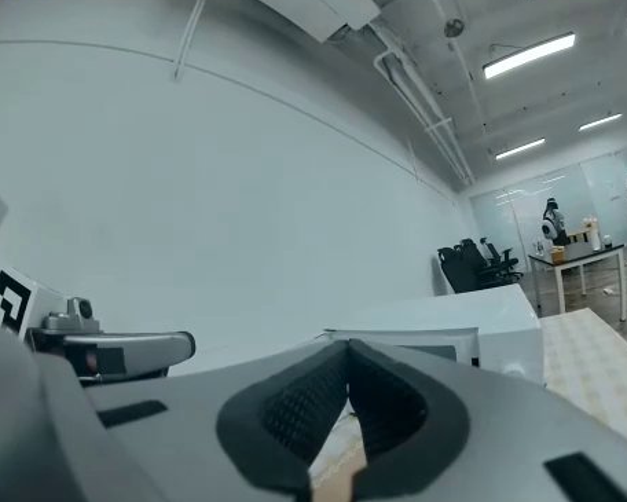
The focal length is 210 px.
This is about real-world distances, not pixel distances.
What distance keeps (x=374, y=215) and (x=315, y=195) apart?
1.816ft

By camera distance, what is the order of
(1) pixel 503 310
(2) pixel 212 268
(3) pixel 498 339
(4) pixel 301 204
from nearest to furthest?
(3) pixel 498 339, (1) pixel 503 310, (2) pixel 212 268, (4) pixel 301 204

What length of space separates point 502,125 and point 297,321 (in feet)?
18.03

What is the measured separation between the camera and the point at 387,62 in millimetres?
1332

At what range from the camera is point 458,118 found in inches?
120.62

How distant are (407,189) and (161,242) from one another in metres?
2.12

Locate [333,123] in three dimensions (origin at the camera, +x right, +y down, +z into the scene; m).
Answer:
(0.118, -0.903, 1.318)

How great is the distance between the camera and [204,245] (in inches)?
26.30

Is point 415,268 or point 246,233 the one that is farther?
point 415,268

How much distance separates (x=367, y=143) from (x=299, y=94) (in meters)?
0.73

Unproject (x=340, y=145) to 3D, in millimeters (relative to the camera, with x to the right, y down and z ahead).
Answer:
(169, -729, 1321)

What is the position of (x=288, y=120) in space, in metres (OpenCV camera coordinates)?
(-0.160, -0.716, 1.040)

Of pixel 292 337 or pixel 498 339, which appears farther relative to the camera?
pixel 292 337

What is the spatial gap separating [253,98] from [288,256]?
816mm

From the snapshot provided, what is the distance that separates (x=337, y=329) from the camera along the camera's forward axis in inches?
18.44

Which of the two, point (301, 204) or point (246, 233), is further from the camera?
point (301, 204)

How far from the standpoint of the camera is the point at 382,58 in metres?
1.30

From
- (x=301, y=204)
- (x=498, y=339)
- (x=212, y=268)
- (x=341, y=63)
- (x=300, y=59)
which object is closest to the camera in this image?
(x=498, y=339)

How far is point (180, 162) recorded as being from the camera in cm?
65.2

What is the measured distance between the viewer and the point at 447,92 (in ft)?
7.91

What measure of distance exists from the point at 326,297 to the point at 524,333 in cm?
82.1

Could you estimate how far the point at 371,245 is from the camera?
4.265 ft

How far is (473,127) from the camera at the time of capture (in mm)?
3282
